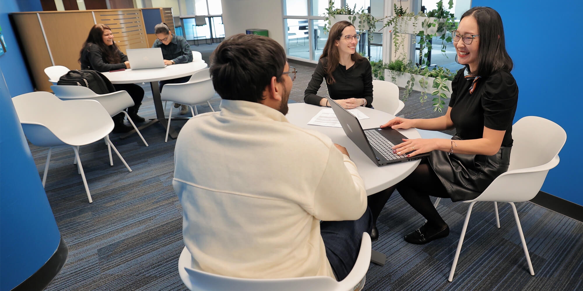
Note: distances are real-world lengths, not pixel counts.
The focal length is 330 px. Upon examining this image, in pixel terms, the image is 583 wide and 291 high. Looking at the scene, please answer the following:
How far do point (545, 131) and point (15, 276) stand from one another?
282 centimetres

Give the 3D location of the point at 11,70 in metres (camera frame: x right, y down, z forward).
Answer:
(-3.94, -1.06, 4.71)

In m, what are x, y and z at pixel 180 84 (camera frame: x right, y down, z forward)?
(-1.13, -0.62, 3.41)

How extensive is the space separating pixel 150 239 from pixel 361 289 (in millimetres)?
1654

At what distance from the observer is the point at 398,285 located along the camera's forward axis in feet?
5.74

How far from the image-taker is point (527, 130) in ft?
5.85

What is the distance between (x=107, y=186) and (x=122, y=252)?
3.38ft

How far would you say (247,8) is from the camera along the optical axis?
364 inches

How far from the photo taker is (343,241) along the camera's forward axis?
1198mm

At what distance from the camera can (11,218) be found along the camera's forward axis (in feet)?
5.61

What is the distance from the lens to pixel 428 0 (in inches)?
178

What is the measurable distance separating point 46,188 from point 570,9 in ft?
13.5

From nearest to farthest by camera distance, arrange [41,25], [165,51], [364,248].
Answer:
[364,248], [165,51], [41,25]

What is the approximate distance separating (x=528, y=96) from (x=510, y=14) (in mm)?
602

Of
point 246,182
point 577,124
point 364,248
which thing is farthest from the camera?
point 577,124

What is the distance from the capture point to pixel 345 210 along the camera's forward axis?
0.98 meters

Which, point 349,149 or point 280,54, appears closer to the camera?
point 280,54

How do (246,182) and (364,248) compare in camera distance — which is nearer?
(246,182)

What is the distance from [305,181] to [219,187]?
0.74ft

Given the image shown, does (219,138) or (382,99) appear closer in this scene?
(219,138)

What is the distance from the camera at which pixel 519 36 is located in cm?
238

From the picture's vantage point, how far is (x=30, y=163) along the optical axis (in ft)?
6.23

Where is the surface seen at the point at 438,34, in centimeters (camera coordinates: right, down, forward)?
(125, -94, 285)
